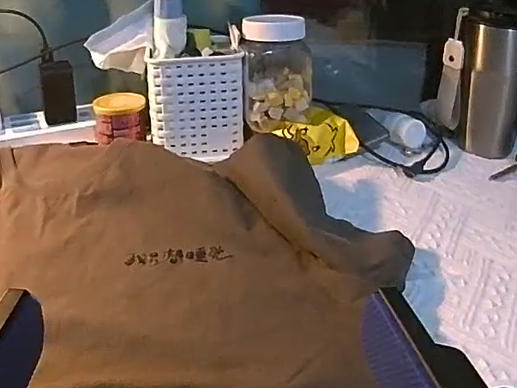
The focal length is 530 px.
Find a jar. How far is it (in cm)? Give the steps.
Pixel: (277, 73)
Endpoints: (245, 74), (311, 71)
Size in pixels = sqrt((311 - 245)^2 + (74 - 71)^2) = 66 px
Real size ≈ 6.9 cm
Depth = focal length * real size / size in pixels = 530 * 6.9 / 66 = 55.4 cm
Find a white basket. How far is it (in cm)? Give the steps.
Pixel: (191, 93)
Endpoints: (149, 111), (243, 104)
Size in pixels = sqrt((243 - 149)^2 + (111 - 104)^2) = 94 px
Real size ≈ 9.6 cm
Depth = focal length * real size / size in pixels = 530 * 9.6 / 94 = 54.1 cm
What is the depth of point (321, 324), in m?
0.32
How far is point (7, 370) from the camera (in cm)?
9.1
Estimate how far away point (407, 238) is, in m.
0.38
